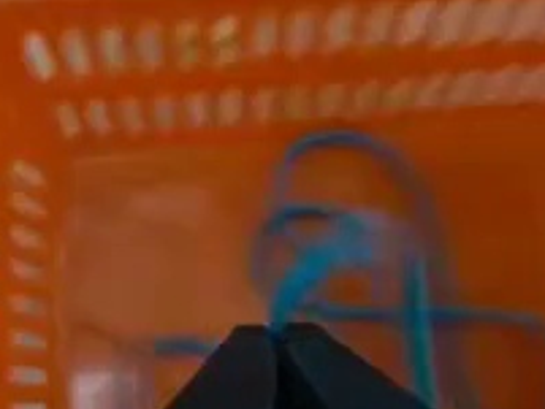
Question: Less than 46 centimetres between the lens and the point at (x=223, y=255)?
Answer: Yes.

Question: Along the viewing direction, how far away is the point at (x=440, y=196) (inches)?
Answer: 7.7

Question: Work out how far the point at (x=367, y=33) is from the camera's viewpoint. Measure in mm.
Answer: 165

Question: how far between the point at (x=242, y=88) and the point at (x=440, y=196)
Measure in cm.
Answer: 5.1

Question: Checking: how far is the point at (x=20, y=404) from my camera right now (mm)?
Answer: 163

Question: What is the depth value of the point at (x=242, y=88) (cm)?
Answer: 17.7

